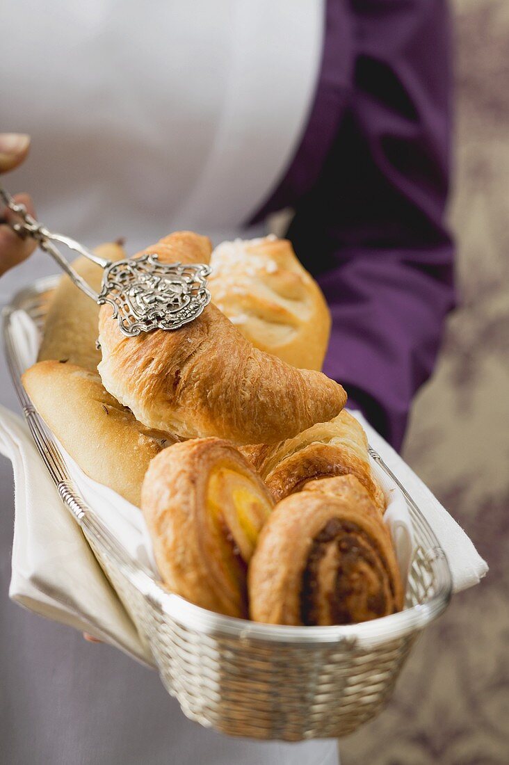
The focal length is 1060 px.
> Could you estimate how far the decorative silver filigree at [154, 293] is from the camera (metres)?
Maybe 0.506 metres.
